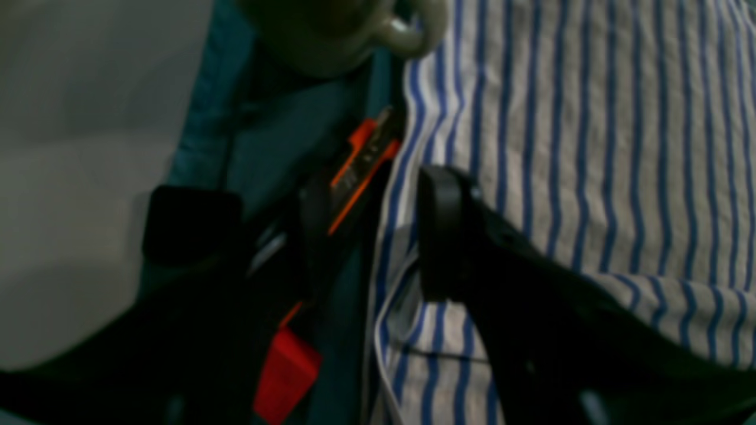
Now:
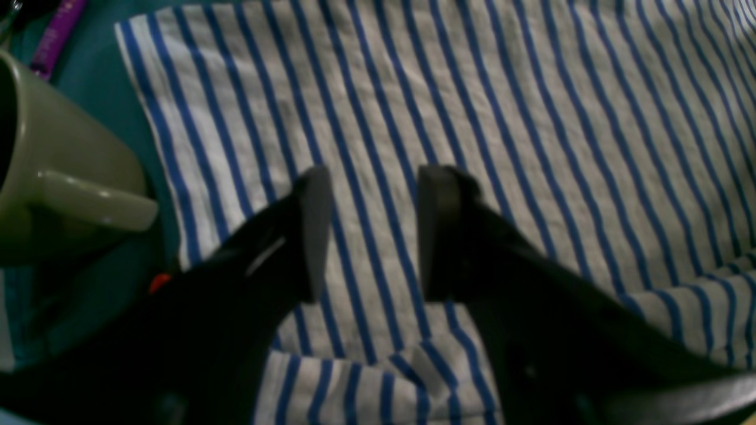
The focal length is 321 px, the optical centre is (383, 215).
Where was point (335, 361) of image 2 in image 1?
hidden
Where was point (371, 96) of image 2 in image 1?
[604, 37]
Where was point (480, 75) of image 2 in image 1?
[711, 58]
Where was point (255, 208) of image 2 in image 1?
[467, 96]
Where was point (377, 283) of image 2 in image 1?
[554, 209]
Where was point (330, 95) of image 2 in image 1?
[568, 21]
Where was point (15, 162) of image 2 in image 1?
out of view
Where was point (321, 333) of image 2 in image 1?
hidden
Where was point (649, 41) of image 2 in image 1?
out of view
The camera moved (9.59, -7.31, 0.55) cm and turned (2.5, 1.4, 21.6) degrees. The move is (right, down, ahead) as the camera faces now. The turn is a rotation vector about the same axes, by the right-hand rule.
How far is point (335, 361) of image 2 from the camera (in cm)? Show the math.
In image 1: hidden, so can't triangulate
Depth by eye ≈ 17.7 cm
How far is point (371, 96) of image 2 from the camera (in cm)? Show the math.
In image 1: (604, 37)
Lens distortion: small
Corrected for the turn = (604, 37) rotated by (-2.5, -1.4, -21.6) degrees = (512, -7)
Parallax in x = 512 - 371 = 141 px
Pixels from centre = 512 - 383 = 129 px
Depth = (focal length × move right - pixels from centre × move ahead) / parallax = (321 × 9.59 - 129 × 0.55) / 141 = (3078.39 - 70.95) / 141 = 3007.44 / 141 = 21.3 cm
